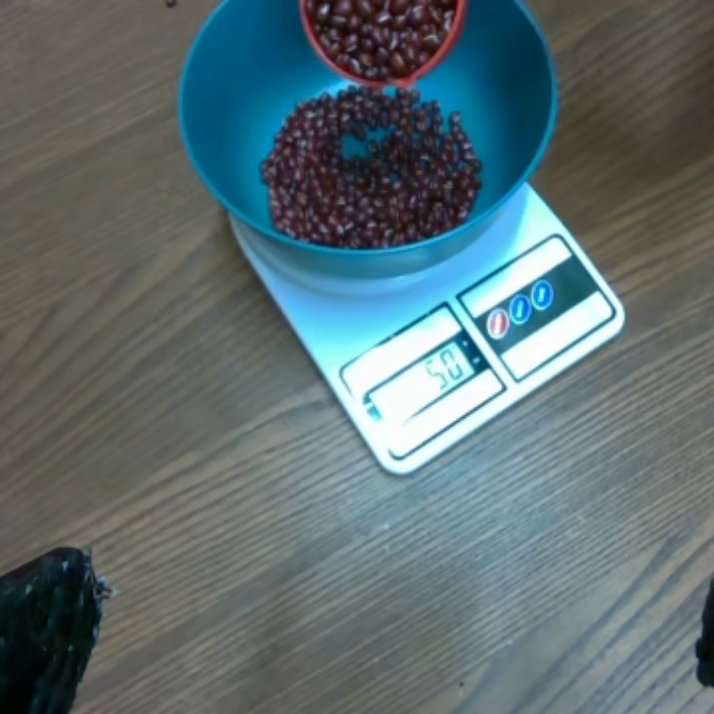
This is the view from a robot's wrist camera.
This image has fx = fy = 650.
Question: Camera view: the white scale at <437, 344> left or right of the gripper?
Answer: right

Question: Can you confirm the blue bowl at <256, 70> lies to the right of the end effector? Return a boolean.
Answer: false

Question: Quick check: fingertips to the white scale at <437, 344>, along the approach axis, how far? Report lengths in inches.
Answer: 9 in

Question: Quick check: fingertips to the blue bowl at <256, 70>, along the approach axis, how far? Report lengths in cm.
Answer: 28 cm

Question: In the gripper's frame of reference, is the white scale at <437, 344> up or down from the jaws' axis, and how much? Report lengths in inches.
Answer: down: 3 in

